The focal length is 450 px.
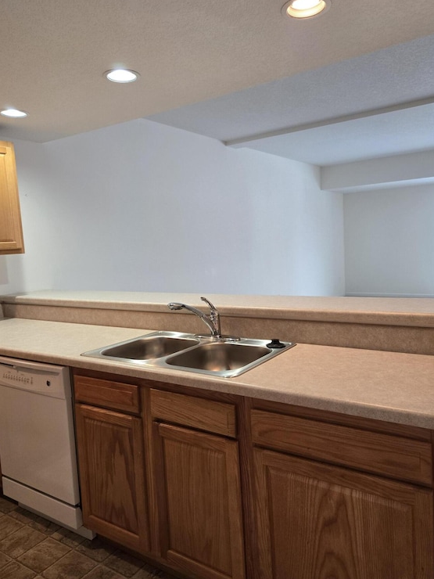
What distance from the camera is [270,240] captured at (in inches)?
258

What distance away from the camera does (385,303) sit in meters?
2.03

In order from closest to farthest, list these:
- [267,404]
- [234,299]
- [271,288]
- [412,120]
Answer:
[267,404] → [234,299] → [412,120] → [271,288]

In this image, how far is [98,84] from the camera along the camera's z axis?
2151mm

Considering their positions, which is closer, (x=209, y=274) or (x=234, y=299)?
(x=234, y=299)

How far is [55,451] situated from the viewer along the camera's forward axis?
2058 millimetres

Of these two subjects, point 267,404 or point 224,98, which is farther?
point 224,98

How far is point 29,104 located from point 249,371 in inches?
73.4

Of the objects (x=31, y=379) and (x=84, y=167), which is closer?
(x=31, y=379)

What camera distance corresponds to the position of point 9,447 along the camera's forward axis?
2283 millimetres

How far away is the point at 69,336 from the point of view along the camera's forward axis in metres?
2.46

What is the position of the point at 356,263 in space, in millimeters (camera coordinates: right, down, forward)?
(2945, -553, 9504)

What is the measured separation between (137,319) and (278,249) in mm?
4522

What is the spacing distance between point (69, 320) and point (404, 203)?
7.76 metres

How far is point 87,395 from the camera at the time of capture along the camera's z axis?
1.93m

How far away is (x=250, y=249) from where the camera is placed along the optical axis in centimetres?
603

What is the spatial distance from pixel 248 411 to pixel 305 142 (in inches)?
206

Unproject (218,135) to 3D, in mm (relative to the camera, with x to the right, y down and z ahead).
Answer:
(18, -1803, 5261)

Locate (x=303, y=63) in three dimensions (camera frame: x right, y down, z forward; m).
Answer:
(0.39, -1.02, 2.03)

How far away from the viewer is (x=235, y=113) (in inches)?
174

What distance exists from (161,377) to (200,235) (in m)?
3.51

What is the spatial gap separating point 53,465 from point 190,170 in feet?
11.7

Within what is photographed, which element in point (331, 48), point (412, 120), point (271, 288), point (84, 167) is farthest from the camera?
point (271, 288)
